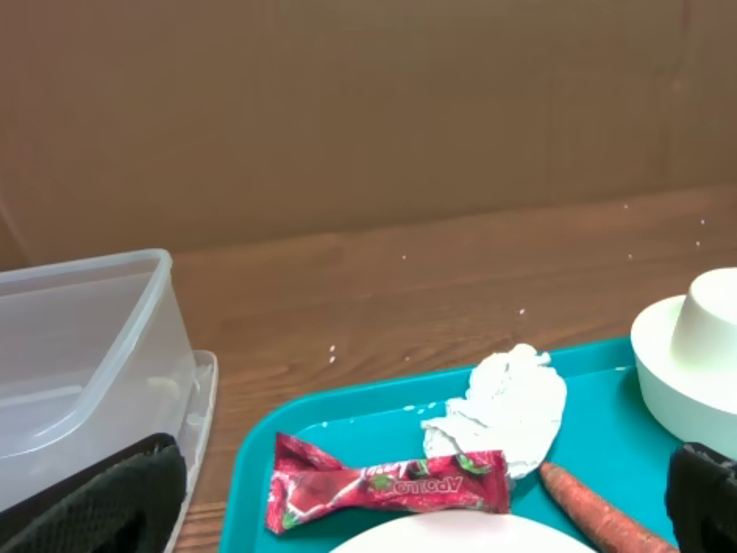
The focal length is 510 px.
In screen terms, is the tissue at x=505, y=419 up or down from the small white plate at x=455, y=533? up
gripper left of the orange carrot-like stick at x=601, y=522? yes
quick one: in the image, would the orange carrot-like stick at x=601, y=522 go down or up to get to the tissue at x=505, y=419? up
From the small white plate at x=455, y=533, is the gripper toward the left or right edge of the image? left
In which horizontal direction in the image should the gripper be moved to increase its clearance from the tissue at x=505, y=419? left
